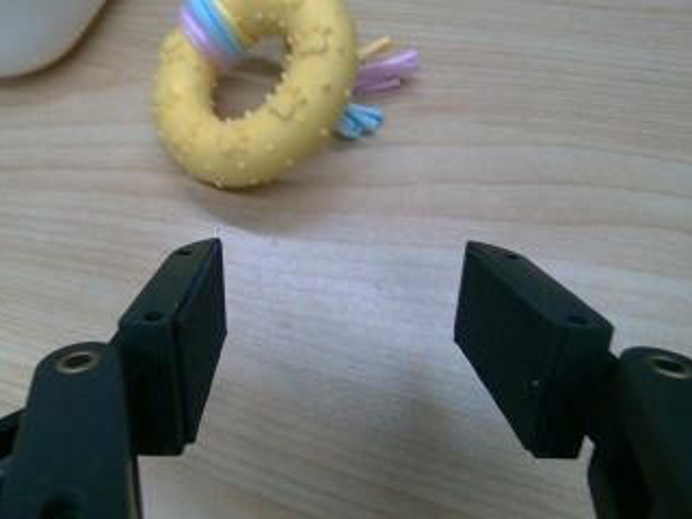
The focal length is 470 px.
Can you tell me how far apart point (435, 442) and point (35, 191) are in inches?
5.68

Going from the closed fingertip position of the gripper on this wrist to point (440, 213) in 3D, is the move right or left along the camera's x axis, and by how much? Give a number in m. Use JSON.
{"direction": "right", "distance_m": 0.030}

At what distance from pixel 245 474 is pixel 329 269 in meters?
0.058

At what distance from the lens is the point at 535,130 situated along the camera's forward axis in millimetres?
164

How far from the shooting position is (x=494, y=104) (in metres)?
0.170

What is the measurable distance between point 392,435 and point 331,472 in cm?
1.7

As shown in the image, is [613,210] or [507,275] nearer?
[507,275]

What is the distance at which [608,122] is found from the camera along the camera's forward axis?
0.549 ft

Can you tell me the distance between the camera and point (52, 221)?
14.1cm

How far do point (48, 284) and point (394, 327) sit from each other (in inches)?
3.99

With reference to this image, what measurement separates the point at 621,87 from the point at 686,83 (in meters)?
0.023

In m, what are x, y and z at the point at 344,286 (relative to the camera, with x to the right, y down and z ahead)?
(-0.001, 0.008, 0.134)

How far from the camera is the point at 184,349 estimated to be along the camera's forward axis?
0.072 meters

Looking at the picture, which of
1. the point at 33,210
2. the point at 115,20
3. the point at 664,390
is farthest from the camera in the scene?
the point at 115,20

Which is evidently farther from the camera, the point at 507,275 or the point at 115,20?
the point at 115,20

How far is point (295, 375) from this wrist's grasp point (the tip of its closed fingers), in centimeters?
2.6

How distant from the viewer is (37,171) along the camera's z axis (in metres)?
0.150

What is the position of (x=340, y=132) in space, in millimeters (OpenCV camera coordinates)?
(-2, -43, 161)

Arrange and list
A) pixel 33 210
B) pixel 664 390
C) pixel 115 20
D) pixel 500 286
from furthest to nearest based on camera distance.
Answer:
pixel 115 20, pixel 33 210, pixel 500 286, pixel 664 390

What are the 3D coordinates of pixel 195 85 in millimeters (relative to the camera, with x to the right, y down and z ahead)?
(-47, -54, 142)

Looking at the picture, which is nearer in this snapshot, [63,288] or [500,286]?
[500,286]

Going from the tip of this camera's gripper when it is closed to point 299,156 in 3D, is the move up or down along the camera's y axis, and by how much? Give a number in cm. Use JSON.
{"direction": "up", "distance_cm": 3.7}

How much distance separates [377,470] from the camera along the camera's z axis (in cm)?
11.2

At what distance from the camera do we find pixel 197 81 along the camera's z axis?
14.3 cm

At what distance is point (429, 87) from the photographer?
0.173 m

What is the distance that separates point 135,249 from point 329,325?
6.4cm

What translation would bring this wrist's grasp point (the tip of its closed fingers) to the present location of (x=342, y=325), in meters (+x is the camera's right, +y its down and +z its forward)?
(0.000, 0.009, 0.016)
